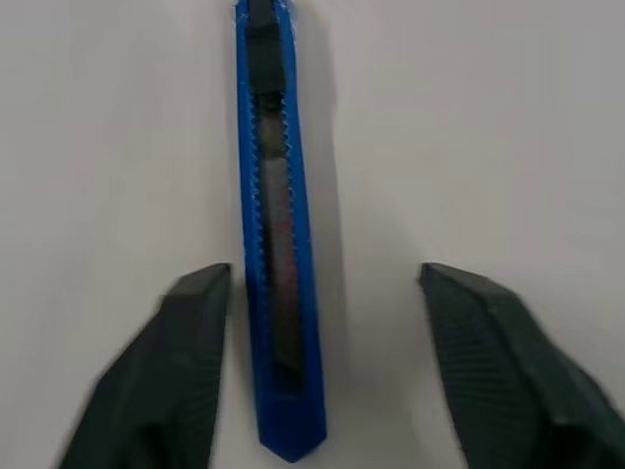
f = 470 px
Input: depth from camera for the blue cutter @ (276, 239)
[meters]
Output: 0.10m
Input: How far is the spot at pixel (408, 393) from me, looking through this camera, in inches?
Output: 4in
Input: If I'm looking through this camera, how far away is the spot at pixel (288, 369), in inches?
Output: 4in
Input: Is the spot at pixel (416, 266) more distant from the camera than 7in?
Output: no
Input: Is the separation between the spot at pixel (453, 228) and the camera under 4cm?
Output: no
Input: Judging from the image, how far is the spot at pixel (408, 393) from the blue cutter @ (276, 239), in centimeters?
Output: 4cm
